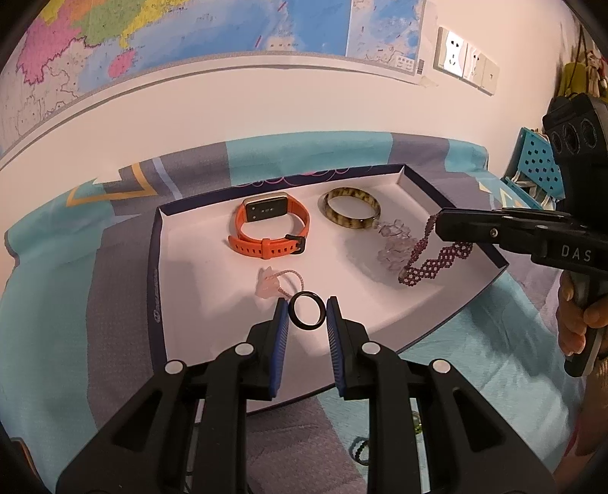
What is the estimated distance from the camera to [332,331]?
9.5 cm

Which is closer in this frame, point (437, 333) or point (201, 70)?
point (437, 333)

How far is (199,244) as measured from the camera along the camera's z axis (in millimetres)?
196

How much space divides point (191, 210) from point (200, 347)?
0.130m

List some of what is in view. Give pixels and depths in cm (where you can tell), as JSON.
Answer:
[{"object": "tortoiseshell bangle", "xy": [352, 209]}, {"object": "orange smartwatch", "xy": [272, 230], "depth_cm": 21.5}, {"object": "shallow white tray", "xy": [198, 243], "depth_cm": 19.7}, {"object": "dark red beaded bracelet", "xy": [438, 262]}, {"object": "pale pink crystal bracelet", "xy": [393, 243]}, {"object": "small pink charm bracelet", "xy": [274, 284]}]

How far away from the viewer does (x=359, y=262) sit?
197 millimetres

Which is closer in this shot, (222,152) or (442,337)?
(442,337)

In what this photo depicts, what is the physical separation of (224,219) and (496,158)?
79.2 cm

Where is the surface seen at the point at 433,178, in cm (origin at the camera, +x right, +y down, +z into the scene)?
(20.0, -10.4, 31.7)

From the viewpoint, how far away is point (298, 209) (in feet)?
0.709

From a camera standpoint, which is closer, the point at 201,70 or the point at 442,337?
the point at 442,337

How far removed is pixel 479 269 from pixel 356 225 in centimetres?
14.7

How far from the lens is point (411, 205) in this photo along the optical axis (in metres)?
0.266

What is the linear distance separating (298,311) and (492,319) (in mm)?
186

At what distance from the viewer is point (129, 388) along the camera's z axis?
0.336 feet

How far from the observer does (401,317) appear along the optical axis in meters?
0.163

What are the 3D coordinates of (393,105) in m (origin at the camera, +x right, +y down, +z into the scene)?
(0.142, -0.225, 0.308)

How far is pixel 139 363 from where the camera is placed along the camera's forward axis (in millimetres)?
117
